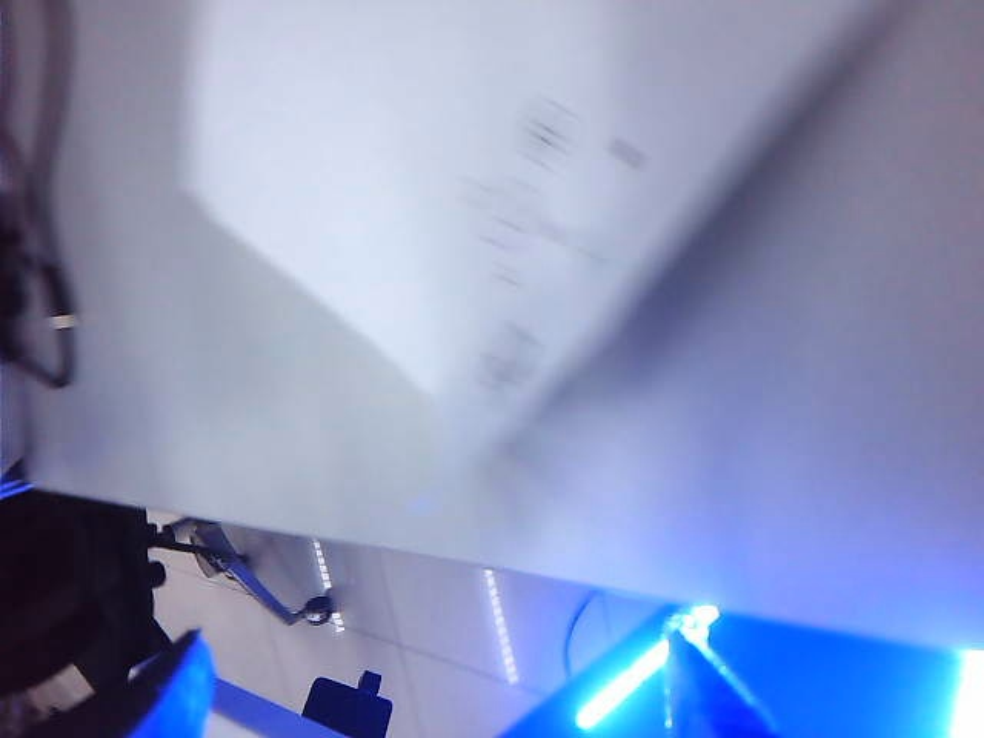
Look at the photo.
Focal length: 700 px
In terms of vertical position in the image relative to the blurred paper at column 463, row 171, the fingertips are further down.
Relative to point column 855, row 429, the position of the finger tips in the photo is lower.
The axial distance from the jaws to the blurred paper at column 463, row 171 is 4.5 in.
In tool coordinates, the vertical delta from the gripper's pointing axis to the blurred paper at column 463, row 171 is 1.2 in up.
